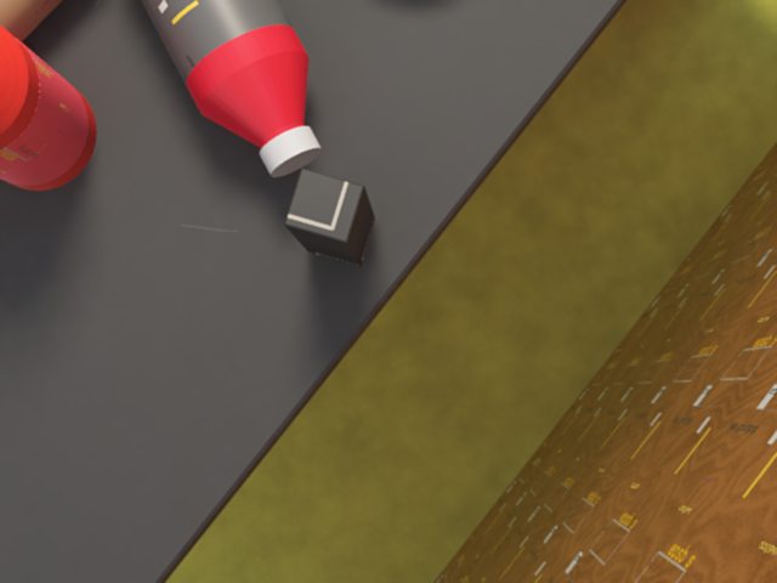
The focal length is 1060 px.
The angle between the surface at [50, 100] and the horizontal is 90 deg.
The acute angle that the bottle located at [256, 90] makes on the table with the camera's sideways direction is 62 deg.
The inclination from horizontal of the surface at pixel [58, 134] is 90 deg.
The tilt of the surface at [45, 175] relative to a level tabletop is 90 deg.
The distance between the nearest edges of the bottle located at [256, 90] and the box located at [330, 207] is 0.8 in.
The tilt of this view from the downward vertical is 6 deg.
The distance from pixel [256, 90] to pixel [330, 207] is 3.5 in.
